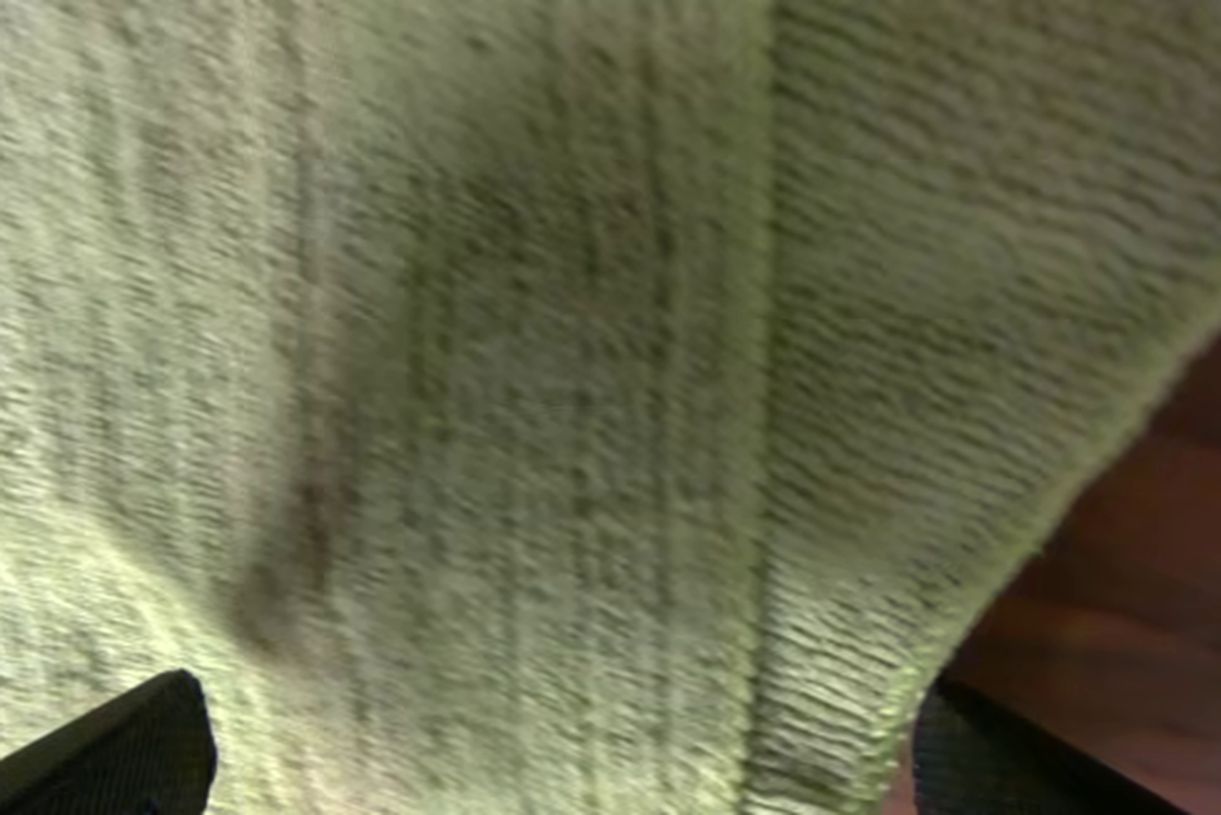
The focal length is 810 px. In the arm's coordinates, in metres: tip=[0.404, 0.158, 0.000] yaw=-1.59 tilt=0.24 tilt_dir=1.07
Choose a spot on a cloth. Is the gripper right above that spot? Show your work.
Cloth: at (499, 372)
Where the gripper would land: (564, 712)
Offset right in the image ≈ -0.009 m
Offset up in the image ≈ 0.042 m
Image right, in the arm's axes = (cos(yaw), sin(yaw)) = (cos(-1.59), sin(-1.59)) = (-0.019, -1.000)
Image up, in the arm's axes = (-sin(yaw), cos(yaw)) = (1.000, -0.019)
Move = offset right · image right + offset up · image up = -0.009 · (-0.019, -1.000) + 0.042 · (1.000, -0.019) = (0.042, 0.008) m
New position = tip + move = (0.404, 0.158) + (0.042, 0.008) = (0.446, 0.166) m
Length of the move = √(0.042² + 0.008²) = 0.043 m
Lined up (within 0.02 m)? 0.043 ≥ 0.02, so no
